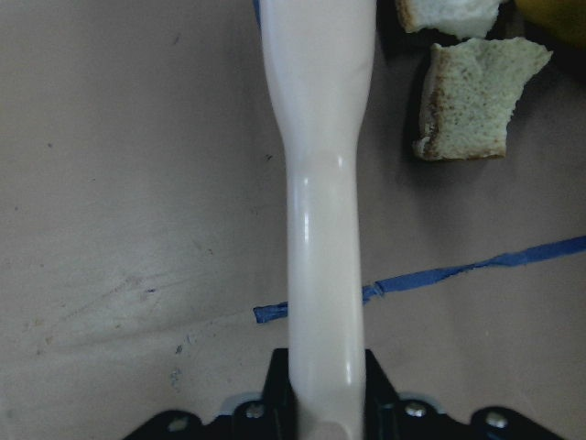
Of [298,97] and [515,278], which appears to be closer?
[298,97]

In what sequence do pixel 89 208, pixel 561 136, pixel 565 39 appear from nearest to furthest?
pixel 565 39 → pixel 561 136 → pixel 89 208

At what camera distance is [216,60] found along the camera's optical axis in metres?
0.260

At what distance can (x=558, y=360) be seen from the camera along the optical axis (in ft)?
0.905

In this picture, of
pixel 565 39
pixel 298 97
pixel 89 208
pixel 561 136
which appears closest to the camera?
pixel 298 97

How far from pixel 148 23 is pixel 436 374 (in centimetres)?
28.9

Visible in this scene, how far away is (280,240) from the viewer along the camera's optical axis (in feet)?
0.899

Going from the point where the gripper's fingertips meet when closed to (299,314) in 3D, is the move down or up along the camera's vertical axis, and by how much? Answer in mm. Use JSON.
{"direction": "up", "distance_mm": 29}

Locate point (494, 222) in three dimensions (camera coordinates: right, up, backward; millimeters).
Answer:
(125, 0, -266)

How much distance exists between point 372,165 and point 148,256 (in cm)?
15.6

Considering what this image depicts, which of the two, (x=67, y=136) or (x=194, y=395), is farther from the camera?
(x=194, y=395)

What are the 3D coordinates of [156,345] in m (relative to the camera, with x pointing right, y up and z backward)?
(-0.095, -0.084, -0.289)

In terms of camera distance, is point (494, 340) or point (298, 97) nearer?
point (298, 97)

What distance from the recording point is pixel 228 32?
257 millimetres

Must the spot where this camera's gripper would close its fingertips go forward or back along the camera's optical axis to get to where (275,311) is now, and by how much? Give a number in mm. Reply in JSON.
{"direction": "forward", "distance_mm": 121}

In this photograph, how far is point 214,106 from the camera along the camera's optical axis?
264 millimetres

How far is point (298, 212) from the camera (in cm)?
13.4

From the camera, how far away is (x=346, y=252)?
13.2 centimetres

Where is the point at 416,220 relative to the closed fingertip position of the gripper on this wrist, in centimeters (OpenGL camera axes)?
(6.4, 5.8, -10.8)

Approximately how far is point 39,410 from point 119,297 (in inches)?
4.17

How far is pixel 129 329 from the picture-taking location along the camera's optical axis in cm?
28.8

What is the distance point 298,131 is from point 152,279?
18.8 centimetres

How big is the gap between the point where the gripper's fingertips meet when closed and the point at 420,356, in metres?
0.142

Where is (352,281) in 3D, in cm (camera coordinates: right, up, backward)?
(1.8, -1.9, -13.1)

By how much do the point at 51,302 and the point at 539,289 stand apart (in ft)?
1.056

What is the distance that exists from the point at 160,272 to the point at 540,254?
24.4cm

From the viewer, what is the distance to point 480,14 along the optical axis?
238 mm
